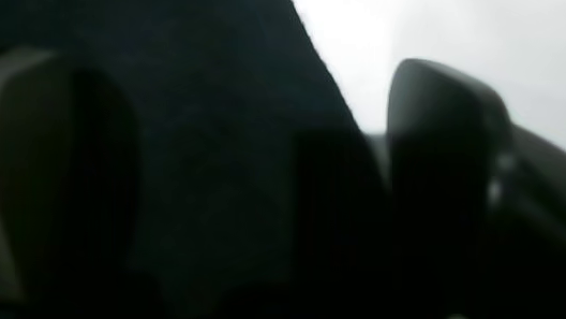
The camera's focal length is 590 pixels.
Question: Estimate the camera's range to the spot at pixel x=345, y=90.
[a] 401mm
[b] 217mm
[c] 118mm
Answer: c

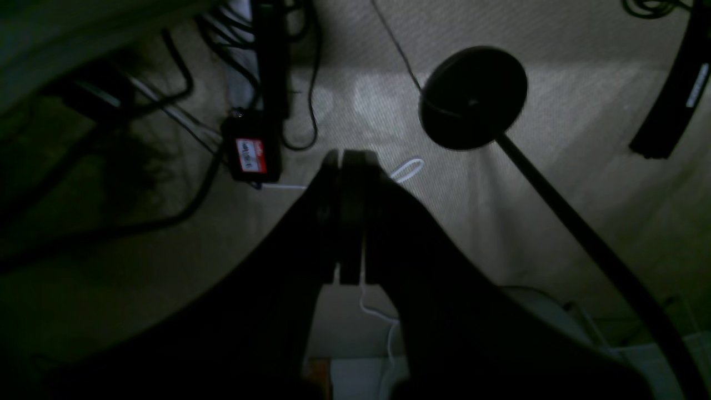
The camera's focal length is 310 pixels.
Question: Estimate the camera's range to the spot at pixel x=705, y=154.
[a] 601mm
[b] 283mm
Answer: a

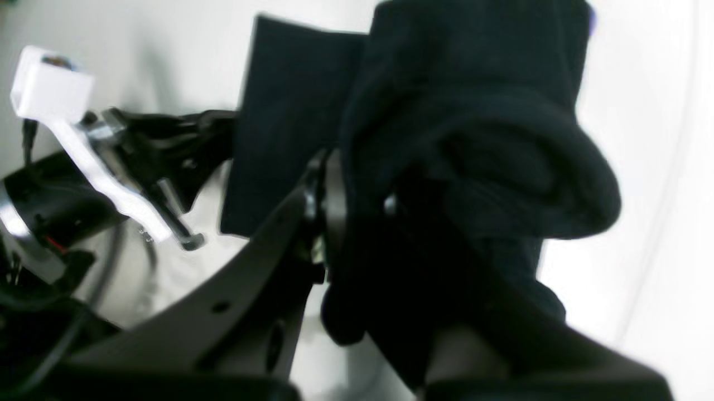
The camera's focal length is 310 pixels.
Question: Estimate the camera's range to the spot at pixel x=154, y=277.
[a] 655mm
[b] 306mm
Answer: b

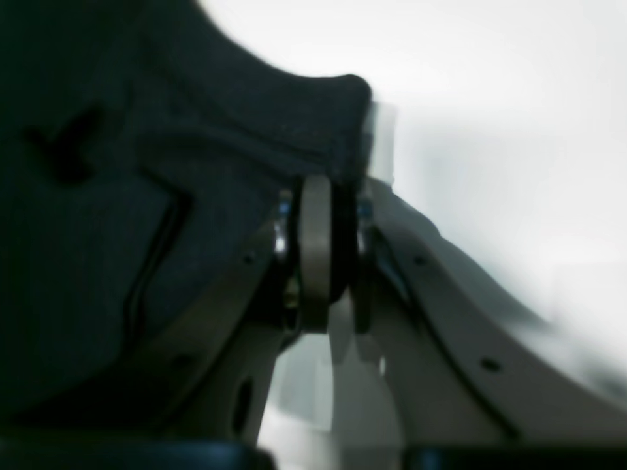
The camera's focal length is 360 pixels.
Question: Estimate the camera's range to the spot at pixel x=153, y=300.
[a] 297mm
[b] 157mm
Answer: b

